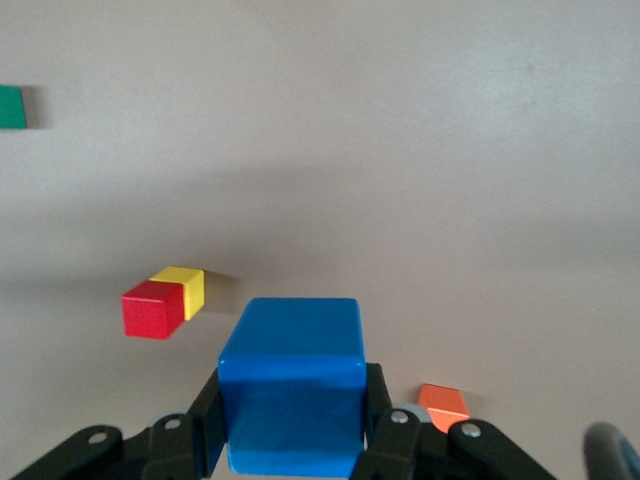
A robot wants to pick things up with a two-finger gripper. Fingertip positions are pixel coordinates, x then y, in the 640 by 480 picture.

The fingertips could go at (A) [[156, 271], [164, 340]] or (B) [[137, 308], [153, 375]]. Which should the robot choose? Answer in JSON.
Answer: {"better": "A", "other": "finger_hits_object"}

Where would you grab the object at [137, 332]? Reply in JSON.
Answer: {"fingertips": [[154, 270], [165, 341]]}

